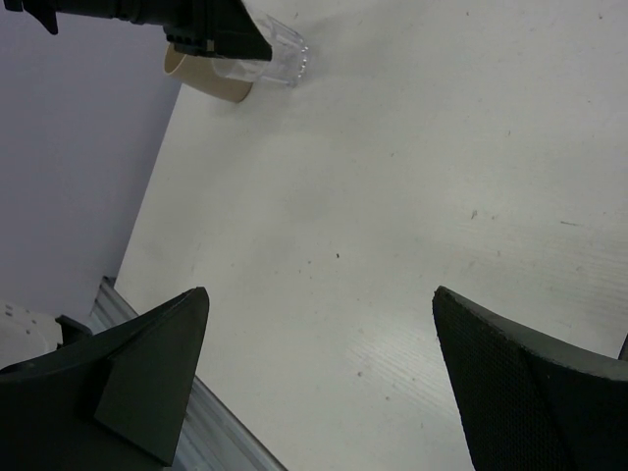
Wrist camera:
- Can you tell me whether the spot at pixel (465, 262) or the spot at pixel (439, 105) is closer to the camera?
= spot at pixel (465, 262)
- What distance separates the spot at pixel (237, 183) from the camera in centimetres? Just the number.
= 52
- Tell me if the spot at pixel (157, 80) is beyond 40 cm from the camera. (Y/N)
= Y.
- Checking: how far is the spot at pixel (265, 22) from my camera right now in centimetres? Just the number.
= 43
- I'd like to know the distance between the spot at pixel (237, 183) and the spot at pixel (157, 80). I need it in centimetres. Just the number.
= 38
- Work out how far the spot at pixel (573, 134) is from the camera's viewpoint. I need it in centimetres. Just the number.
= 26
